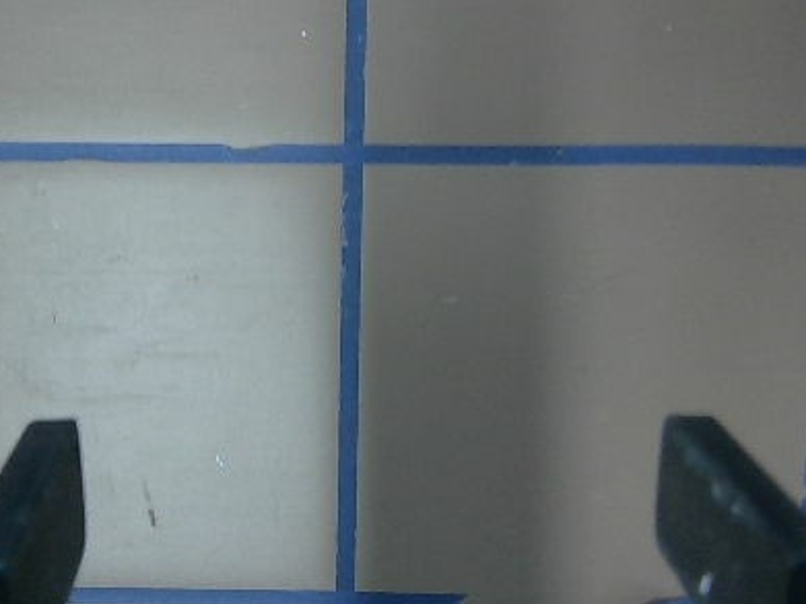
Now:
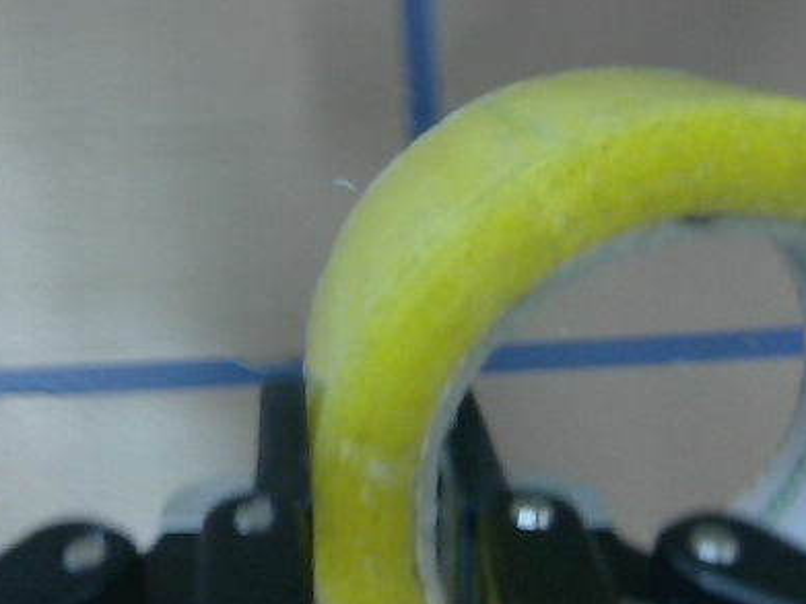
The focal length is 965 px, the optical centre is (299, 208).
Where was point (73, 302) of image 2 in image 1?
[9, 99]
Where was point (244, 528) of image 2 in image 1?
on the gripper
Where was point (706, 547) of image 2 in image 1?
on the gripper
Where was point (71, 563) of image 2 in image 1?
on the gripper
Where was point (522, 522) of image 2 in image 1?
on the gripper
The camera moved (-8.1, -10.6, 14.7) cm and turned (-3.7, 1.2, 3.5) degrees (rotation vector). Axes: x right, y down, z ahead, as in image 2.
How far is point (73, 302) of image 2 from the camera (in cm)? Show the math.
In image 1: (9, 99)
Lens distortion: small
With the camera's turn undone = (9, 99) rotated by (3.7, -1.2, -3.5) degrees = (-24, 53)
Parallax in y = 53 − 302 = -249 px
Pixels from centre = 53 − 208 = -155 px
Depth = (focal length × move down − pixels from centre × move ahead) / parallax = (965 × (-10.6) − (-155) × 14.7) / (-249) = (-10229 − (-2278.5)) / (-249) = -7950.5 / (-249) = 31.9 cm
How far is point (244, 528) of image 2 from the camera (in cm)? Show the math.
In image 1: it moves with the camera, so can't triangulate
Depth by eye ≈ 10.9 cm
